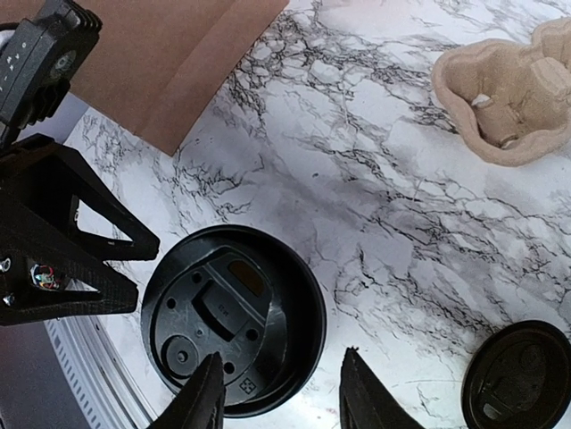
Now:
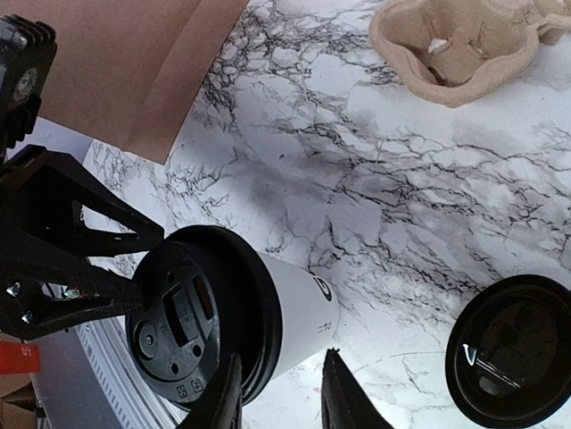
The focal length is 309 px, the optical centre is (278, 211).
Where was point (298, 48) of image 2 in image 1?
[341, 67]
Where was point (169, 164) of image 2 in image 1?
[179, 157]
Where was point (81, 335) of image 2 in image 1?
[48, 323]
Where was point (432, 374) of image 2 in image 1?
[442, 400]
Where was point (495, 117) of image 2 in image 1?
[522, 178]
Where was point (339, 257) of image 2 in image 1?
[367, 286]
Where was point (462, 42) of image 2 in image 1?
[503, 102]
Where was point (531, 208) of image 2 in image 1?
[541, 263]
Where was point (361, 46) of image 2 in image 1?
[407, 81]
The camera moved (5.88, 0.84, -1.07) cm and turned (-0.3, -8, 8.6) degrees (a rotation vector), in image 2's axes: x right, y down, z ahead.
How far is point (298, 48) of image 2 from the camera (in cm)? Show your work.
Match in image 1: (341, 67)
Lens distortion: too large to triangulate
Estimated depth ~ 28.2 cm
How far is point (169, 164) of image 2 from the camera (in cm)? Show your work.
Match in image 1: (179, 157)
Lens distortion: small
Without the rotation = (179, 157) rotated by (0.3, 8, -8.6) degrees = (218, 169)
Shift in x = 218 - 169 = 49 px
Pixels from centre = 218 - 278 = -60 px
Depth = (focal length * move right - pixels from centre * move ahead) / shift = (309 * 5.88 - (-60) * (-1.07)) / 49 = (1816.92 - 64.2) / 49 = 1752.72 / 49 = 35.8 cm
